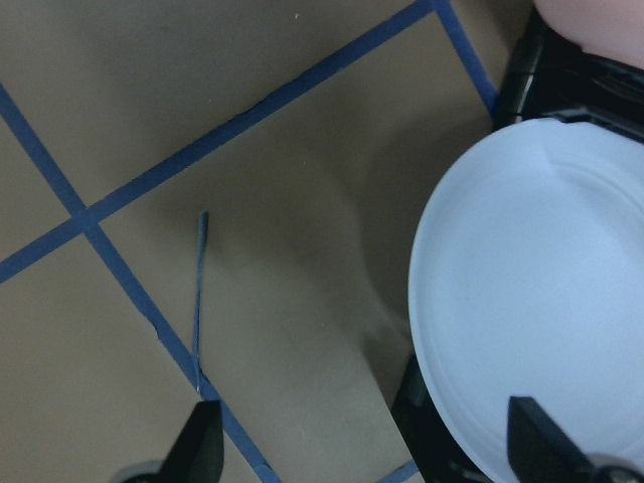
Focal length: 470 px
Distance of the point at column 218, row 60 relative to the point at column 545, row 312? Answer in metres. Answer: Somewhere around 0.238 m.
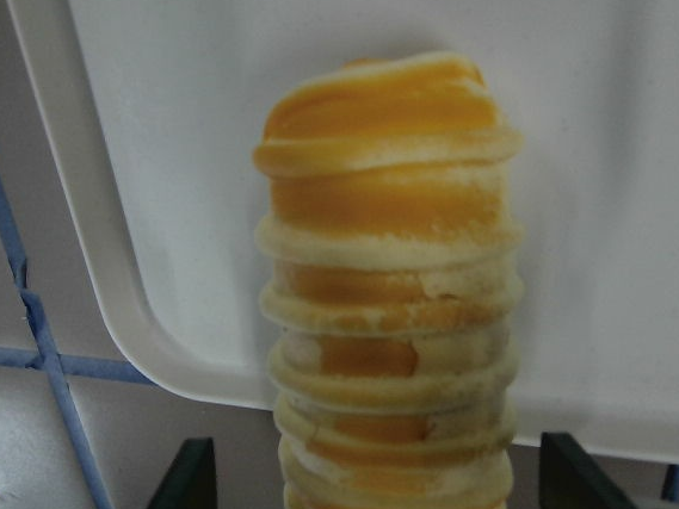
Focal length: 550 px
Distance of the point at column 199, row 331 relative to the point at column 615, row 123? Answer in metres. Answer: Somewhere around 0.150 m.
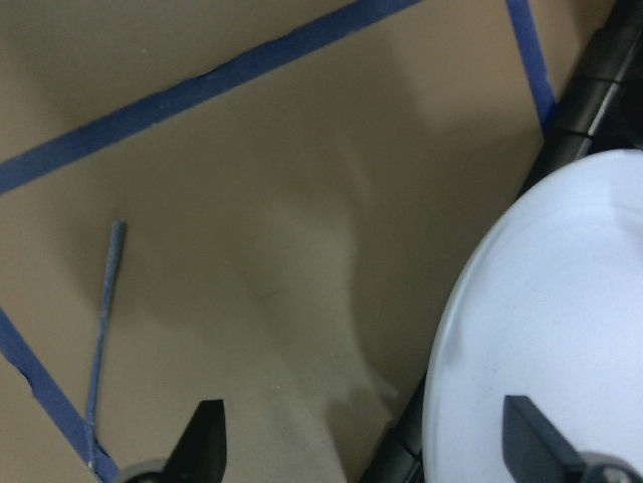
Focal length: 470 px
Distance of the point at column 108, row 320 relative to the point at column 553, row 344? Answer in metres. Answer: Somewhere around 0.187 m.
